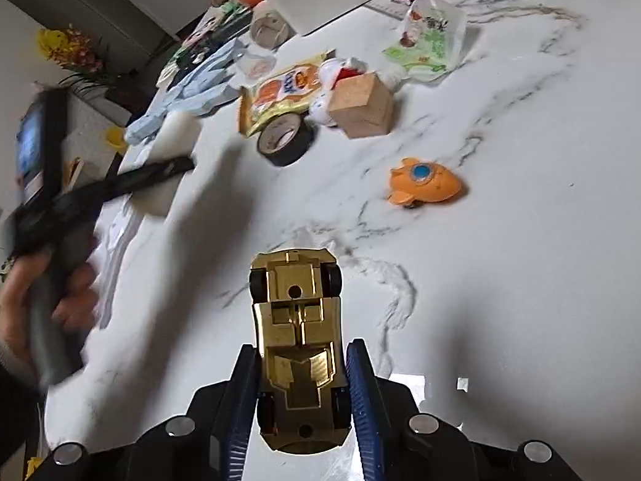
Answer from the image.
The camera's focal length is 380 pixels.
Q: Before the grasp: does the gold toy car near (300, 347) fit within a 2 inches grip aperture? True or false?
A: True
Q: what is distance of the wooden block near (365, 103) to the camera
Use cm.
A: 23.9 centimetres
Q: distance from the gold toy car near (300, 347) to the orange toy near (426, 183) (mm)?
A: 140 millimetres
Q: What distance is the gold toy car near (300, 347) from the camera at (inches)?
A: 4.1 inches
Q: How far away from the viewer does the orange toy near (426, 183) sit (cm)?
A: 20.4 centimetres
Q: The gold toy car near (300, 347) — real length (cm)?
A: 6.2 centimetres
